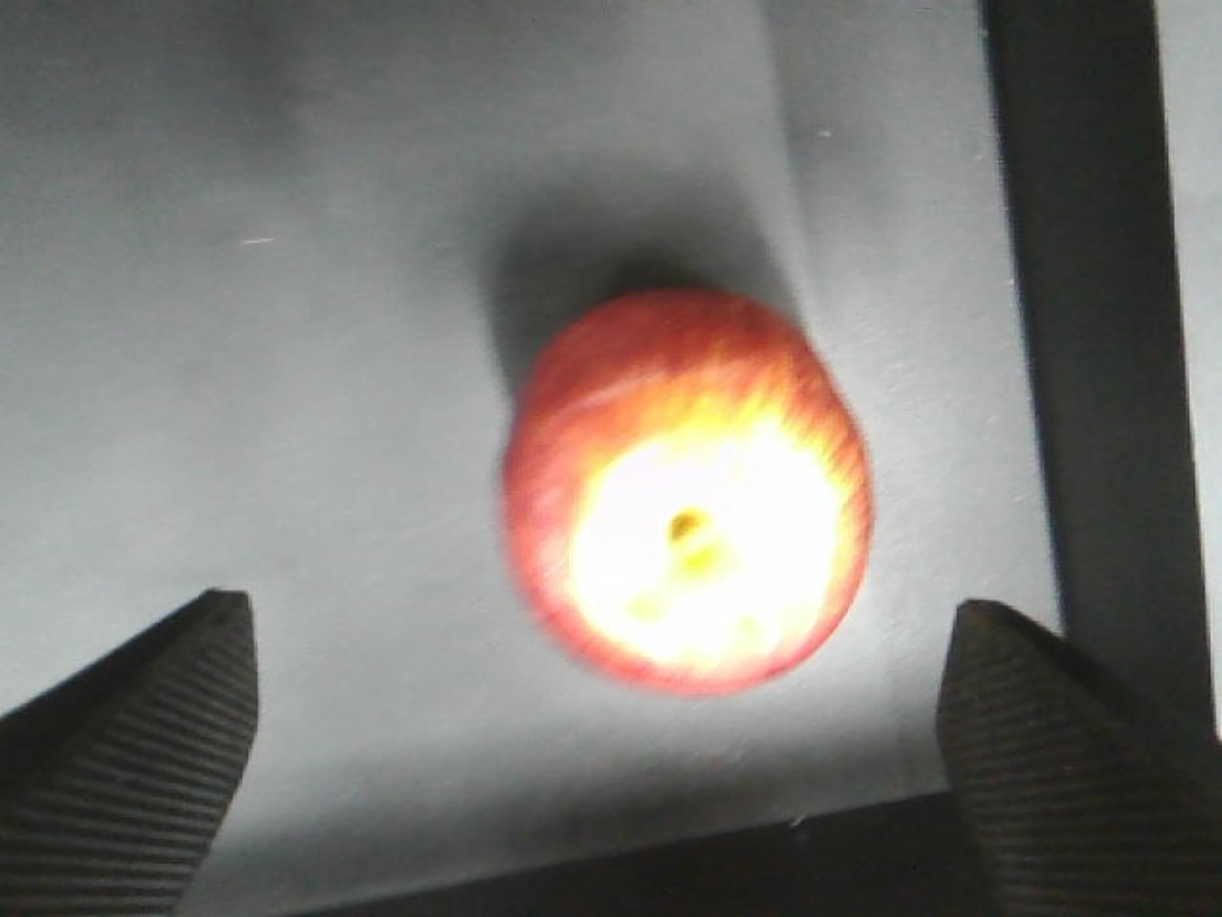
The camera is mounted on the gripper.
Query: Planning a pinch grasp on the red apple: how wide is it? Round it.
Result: Approximately 7 cm.
